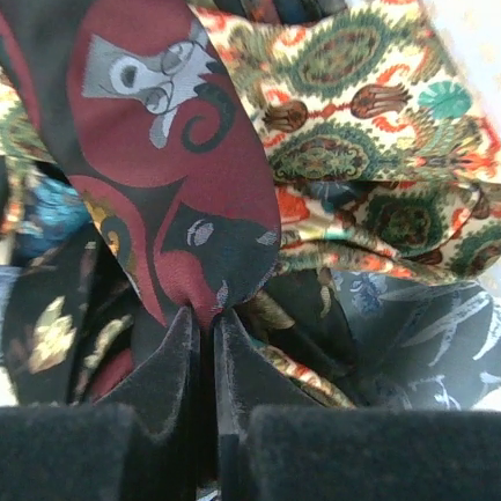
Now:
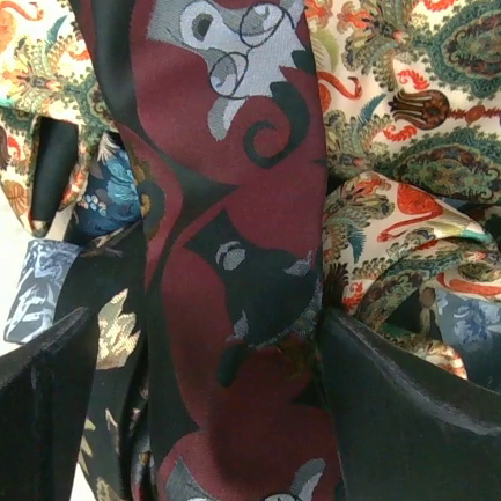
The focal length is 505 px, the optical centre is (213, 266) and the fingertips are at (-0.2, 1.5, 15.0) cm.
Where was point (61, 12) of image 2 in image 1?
out of view
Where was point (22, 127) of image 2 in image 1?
out of view
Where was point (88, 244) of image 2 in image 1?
[26, 265]
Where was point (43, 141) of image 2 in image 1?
out of view
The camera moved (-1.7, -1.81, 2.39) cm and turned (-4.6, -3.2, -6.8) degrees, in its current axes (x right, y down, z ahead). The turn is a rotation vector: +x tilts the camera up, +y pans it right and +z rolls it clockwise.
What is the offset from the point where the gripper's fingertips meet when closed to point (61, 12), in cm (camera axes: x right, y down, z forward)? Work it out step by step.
Match in image 1: out of view, so can't triangulate
Estimated depth ≈ 14.8 cm
Right of the camera = (x − centre x) × depth ÷ focal length = (61 − 213) × 14.8 ÷ 505 = -4.5 cm
Down from the camera = (y − centre y) × depth ÷ focal length = (12 − 266) × 14.8 ÷ 505 = -7.4 cm
Offset = (right, down, depth) − fingertips = (-4.5, -7.4, 14.8) − (-0.2, 1.5, 15.0) = (-4.3, -8.9, -0.2) cm
Between the fingers? no
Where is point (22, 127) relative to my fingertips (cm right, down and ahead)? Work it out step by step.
Match in image 1: out of view, so can't triangulate
Estimated depth ≈ 17.9 cm
Right of the camera = (x − centre x) × depth ÷ focal length = (22 − 213) × 17.9 ÷ 505 = -6.8 cm
Down from the camera = (y − centre y) × depth ÷ focal length = (127 − 266) × 17.9 ÷ 505 = -4.9 cm
Offset = (right, down, depth) − fingertips = (-6.8, -4.9, 17.9) − (-0.2, 1.5, 15.0) = (-6.6, -6.4, 2.9) cm
Between the fingers? no
